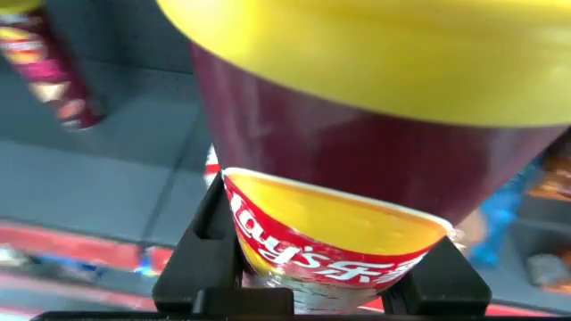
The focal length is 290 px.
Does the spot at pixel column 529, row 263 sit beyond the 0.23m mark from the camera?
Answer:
yep
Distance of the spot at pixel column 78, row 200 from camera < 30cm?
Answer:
nope
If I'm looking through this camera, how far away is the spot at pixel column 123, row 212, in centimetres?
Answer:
42.2cm
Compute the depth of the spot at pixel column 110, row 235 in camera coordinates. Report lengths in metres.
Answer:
0.399m
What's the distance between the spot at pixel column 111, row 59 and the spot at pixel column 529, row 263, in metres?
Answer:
0.814m
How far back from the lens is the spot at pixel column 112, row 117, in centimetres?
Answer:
53.4cm
